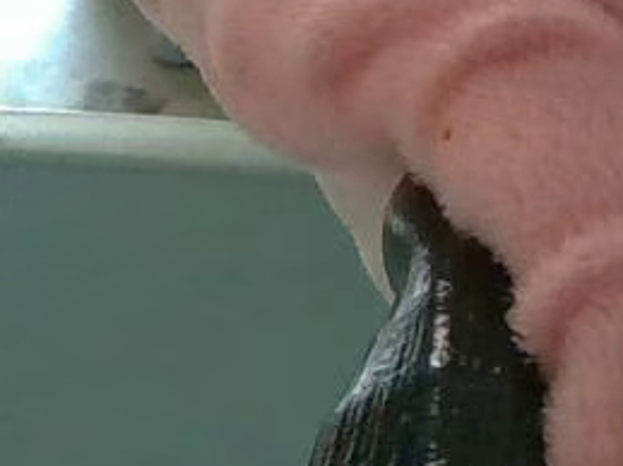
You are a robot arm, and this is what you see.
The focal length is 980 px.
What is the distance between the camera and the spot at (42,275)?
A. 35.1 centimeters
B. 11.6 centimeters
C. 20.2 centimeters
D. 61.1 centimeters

A

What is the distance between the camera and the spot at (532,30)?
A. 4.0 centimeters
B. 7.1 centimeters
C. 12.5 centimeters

B

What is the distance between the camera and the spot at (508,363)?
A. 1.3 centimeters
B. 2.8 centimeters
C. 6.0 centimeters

C

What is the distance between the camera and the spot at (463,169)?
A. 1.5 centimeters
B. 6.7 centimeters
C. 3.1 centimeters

B

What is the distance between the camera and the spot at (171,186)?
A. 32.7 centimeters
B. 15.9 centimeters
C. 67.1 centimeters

A

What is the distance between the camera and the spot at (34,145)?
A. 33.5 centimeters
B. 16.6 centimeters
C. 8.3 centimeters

A

